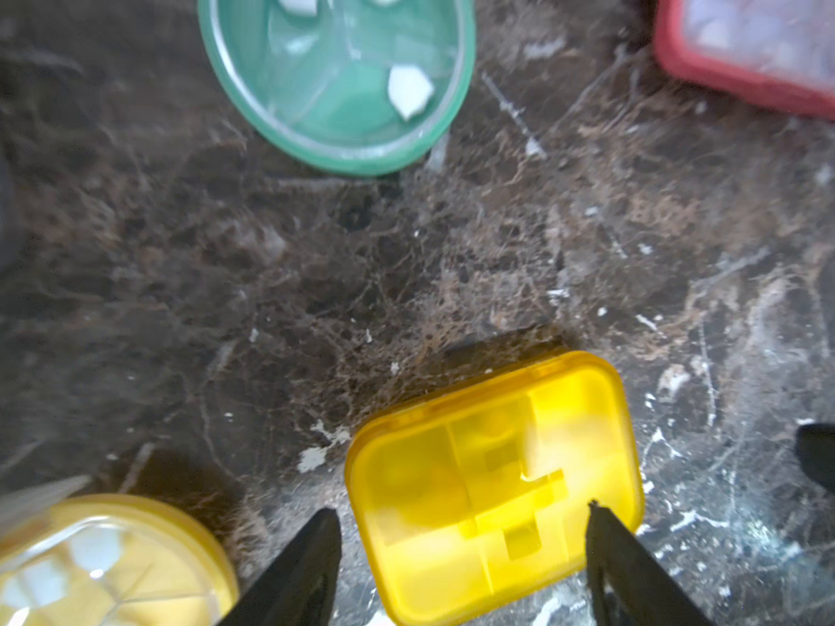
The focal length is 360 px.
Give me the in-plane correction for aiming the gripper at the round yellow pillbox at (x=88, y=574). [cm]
left by 11.4 centimeters, then down by 2.6 centimeters
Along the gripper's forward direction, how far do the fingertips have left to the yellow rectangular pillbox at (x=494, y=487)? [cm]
2.3 centimeters
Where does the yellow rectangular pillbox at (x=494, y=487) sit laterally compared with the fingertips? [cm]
right by 1.1 centimeters
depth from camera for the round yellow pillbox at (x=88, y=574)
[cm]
11.1 centimeters
